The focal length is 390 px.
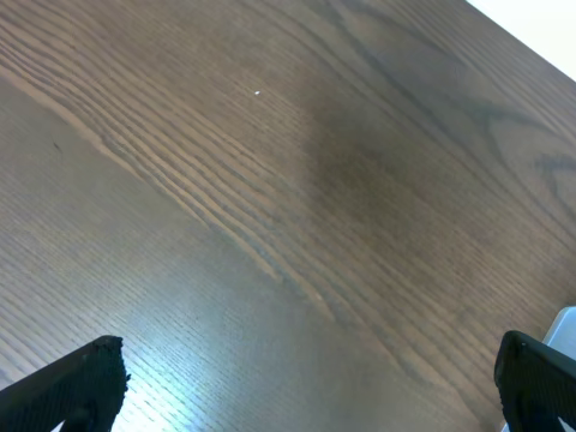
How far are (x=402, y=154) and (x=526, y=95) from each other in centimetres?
16.1

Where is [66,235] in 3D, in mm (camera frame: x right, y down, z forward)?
(-188, 17, 337)

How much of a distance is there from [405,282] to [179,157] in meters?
0.238

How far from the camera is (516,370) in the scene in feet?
0.277

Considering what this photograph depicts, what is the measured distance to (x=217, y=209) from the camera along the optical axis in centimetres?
35.4

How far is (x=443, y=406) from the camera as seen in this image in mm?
349

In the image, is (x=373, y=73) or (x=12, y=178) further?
(x=373, y=73)

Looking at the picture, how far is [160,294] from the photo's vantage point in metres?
0.338

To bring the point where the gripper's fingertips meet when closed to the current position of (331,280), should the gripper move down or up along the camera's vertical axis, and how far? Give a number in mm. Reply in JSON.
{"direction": "down", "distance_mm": 25}

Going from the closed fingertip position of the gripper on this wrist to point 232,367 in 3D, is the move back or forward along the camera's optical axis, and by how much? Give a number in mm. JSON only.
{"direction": "forward", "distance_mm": 240}

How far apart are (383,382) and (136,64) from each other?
14.57 inches

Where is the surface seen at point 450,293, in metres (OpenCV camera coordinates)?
(0.156, 0.074, 0.366)

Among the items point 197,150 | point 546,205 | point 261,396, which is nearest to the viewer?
point 261,396

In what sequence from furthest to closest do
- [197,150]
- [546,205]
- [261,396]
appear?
[546,205] → [197,150] → [261,396]

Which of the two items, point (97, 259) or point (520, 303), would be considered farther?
point (520, 303)

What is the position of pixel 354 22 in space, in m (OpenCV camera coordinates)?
(0.069, -0.200, 0.398)

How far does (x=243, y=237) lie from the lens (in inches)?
13.90

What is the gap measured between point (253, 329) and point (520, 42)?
1.358 ft

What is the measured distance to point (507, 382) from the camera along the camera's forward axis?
3.49 inches

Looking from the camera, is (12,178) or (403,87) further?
(403,87)

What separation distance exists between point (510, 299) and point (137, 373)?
0.350 meters

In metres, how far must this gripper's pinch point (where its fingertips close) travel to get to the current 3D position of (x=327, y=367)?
0.270

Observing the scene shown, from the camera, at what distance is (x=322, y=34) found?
0.393 metres

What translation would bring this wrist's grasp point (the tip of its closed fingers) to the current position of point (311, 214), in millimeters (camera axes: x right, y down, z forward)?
(19, -36, 268)

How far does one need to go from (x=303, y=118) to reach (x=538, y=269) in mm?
279

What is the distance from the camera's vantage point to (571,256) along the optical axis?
38.6 cm

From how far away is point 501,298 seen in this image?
1.217ft
